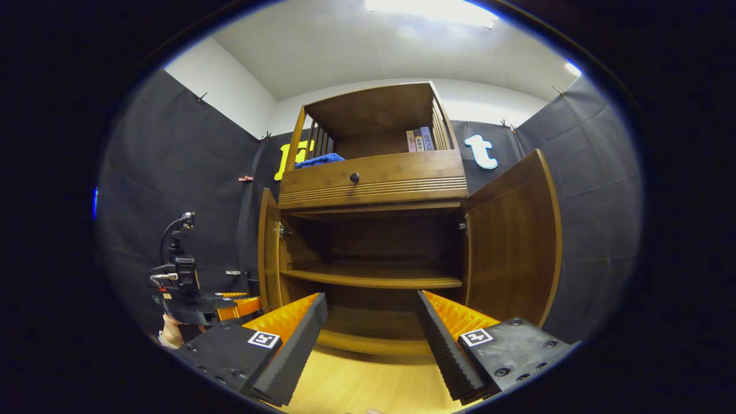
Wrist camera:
Where along the depth axis is the surface at x=476, y=136, counting from the camera?
a. 38.9 in
b. 137.8 in
c. 73.2 in
d. 20.6 in
a.
Where along the depth axis is the surface at x=253, y=287, counting from the camera?
a. 35.8 in
b. 66.6 in
c. 123.8 in
a.
How far does the surface at x=495, y=130 sit from the surface at x=253, y=287?
a. 81.2 in
b. 335.0 in
c. 165.0 in
a.
Which is at less depth: the surface at x=374, y=100 or the surface at x=495, y=130?
a. the surface at x=495, y=130
b. the surface at x=374, y=100
b.
Estimate the true distance between the surface at x=264, y=108 and the surface at x=374, y=100.
a. 120.0 in
b. 70.7 in
b.
Give me the range from the camera to the surface at x=264, y=156.
a. 251.7 in
b. 46.7 in
c. 81.9 in
d. 143.6 in
b.
Need depth of the surface at x=225, y=181 from the camera.
a. 112.5 in
b. 77.0 in
c. 36.1 in
d. 52.7 in
c.
Estimate how far the surface at x=476, y=136 lies from the surface at x=225, y=181 in the physical scene.
a. 66.6 in
b. 127.7 in
a.
